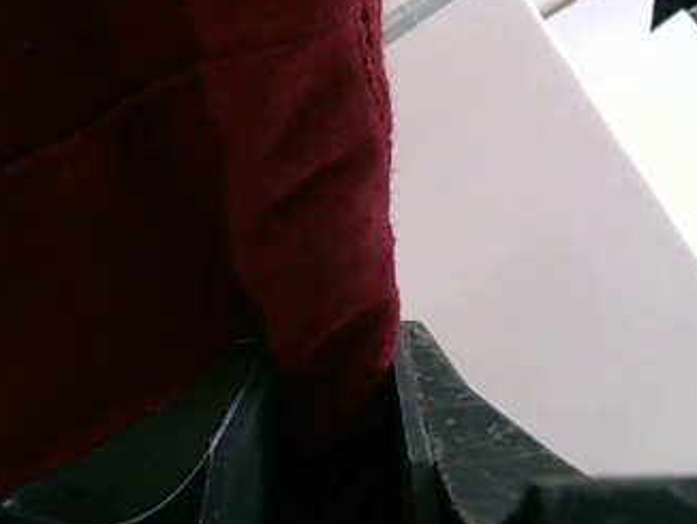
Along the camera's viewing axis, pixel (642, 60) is 78 inches out.
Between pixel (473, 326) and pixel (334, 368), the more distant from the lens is pixel (473, 326).
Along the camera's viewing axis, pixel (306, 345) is 5 inches out.
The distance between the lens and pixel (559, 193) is 32 inches.
